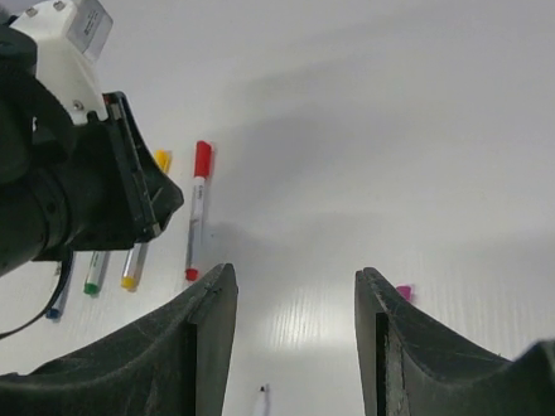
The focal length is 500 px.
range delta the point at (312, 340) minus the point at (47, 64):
0.070 meters
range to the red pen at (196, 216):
0.451 meters
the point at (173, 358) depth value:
0.092 meters
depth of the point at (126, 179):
0.314 meters
